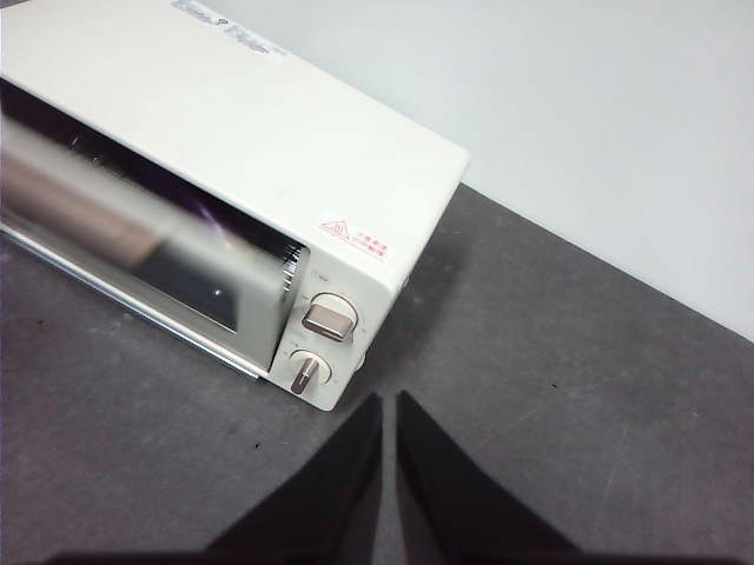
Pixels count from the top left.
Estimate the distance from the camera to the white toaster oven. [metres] 0.349
